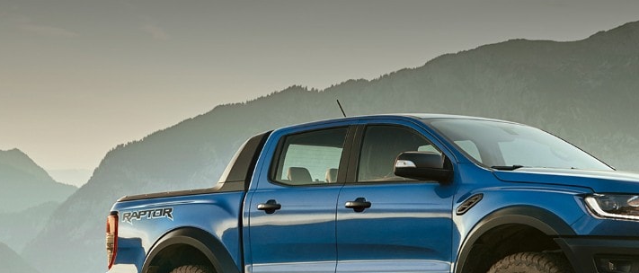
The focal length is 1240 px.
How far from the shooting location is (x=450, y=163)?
382 inches

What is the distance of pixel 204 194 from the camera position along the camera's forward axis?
1161 centimetres

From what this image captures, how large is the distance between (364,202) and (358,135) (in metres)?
0.82

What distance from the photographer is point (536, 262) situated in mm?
9148

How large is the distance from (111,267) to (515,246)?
15.1ft

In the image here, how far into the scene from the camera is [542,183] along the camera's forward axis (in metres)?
9.24

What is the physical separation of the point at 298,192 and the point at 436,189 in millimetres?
1479

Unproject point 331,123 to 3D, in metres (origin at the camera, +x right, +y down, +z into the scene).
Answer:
(0.10, -0.11, 10.85)

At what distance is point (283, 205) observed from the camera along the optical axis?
10.7 metres

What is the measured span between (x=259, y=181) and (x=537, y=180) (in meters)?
2.89

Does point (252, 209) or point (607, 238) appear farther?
point (252, 209)

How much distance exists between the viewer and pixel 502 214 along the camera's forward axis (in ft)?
30.2

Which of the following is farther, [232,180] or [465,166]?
[232,180]

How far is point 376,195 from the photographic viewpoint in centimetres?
1000

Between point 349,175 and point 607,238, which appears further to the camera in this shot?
point 349,175

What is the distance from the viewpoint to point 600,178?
9.07 meters

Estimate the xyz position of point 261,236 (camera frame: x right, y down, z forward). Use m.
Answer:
(-0.51, 0.88, 10.88)

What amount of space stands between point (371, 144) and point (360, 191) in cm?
59

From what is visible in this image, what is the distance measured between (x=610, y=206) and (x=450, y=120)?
1.92 metres

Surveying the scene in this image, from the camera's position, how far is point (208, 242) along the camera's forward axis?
11331 millimetres

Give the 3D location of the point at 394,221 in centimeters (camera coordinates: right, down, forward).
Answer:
(60, 68, 985)
